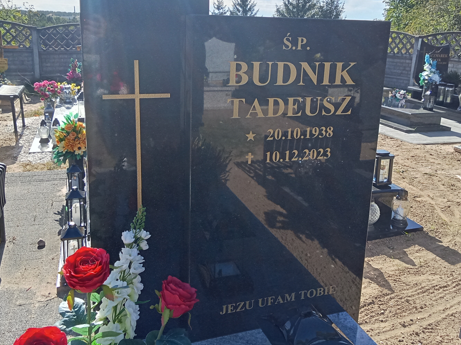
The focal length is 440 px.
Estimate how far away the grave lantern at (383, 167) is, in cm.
277.2
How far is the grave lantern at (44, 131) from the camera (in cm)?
449.5
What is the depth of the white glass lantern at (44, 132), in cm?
449.5
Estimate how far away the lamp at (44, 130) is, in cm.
449.5
